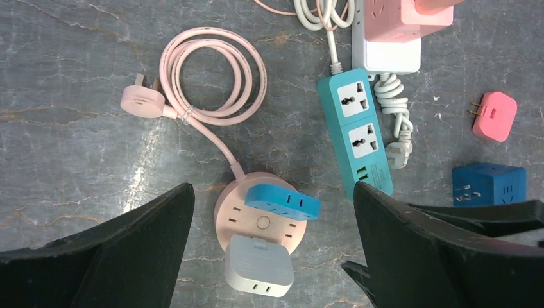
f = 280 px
> Not the pixel distance, the real one: how far is the surface at column 280, row 123 from the surface at column 482, row 51?
~0.319 m
> Give me the direct distance from the surface at column 318, row 226 to the surface at column 36, row 185.
~0.299 m
> Camera-wise, the surface at column 318, row 226 or the surface at column 36, row 185, which is closer?
the surface at column 36, row 185
